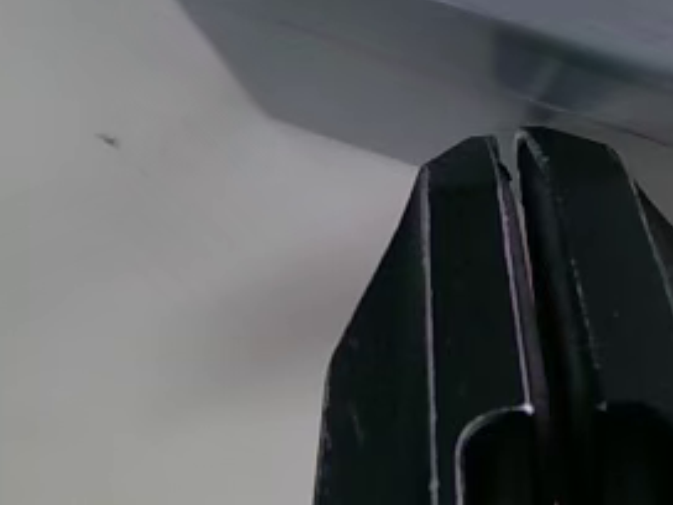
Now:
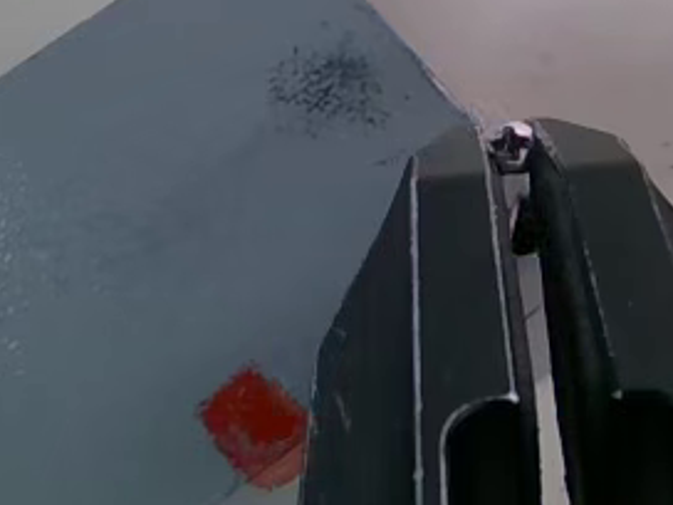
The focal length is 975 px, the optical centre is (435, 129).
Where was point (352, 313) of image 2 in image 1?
on the gripper
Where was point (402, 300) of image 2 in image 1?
on the gripper
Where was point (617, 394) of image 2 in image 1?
on the gripper
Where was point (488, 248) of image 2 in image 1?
on the gripper
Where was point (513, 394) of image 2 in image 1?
on the gripper
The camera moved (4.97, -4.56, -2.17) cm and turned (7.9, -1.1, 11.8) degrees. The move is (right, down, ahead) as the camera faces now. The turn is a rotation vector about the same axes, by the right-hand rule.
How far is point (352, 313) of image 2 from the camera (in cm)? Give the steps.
Same point in image 1: it moves with the camera, so can't triangulate
Depth by eye ≈ 7.2 cm
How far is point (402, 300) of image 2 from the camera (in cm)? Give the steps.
Same point in image 1: it moves with the camera, so can't triangulate
Depth by eye ≈ 7.1 cm
